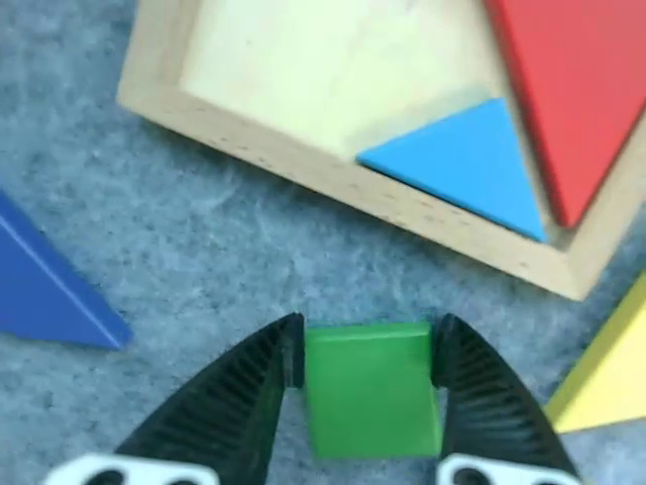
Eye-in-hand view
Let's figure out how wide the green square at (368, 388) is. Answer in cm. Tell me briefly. For the green square at (368, 388), the width is 3.3 cm.
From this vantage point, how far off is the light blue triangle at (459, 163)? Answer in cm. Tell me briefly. In this image, the depth of the light blue triangle at (459, 163) is roughly 10.1 cm.
